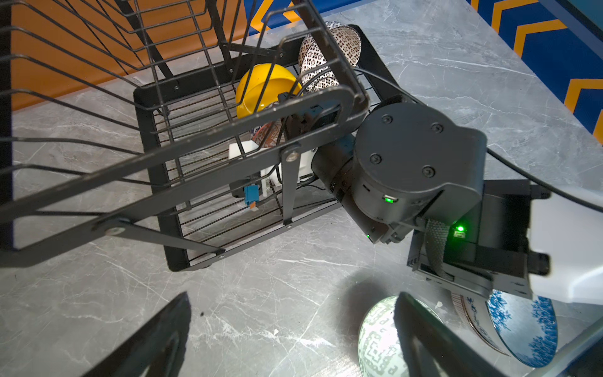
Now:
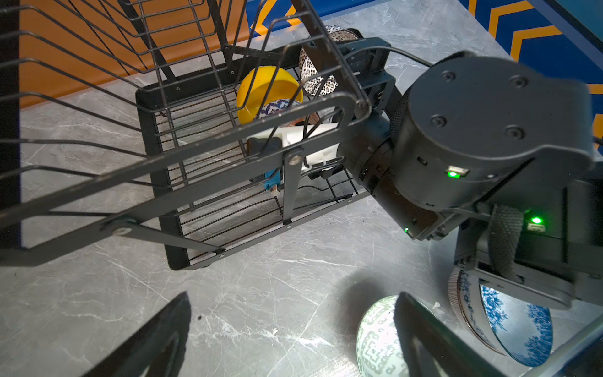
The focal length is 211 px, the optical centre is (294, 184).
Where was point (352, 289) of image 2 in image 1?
[354, 289]
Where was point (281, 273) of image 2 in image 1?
[282, 273]
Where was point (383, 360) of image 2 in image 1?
[385, 360]
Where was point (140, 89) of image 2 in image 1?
[138, 88]
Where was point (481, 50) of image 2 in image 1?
[484, 45]
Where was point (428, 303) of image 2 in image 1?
[431, 303]
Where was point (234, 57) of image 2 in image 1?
[231, 54]
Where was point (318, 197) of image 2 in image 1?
[318, 196]
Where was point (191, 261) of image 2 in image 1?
[191, 262]
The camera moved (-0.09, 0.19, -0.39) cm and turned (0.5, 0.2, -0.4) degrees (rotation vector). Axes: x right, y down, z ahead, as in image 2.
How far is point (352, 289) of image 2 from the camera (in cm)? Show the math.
Match in image 1: (354, 289)
Lens distortion: small, but non-square pixels can throw off triangulation
Depth ≈ 32.6 cm
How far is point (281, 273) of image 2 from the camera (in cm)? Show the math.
Match in image 1: (282, 273)
Lens distortion: small, but non-square pixels can throw off triangulation
Depth ≈ 32.8 cm
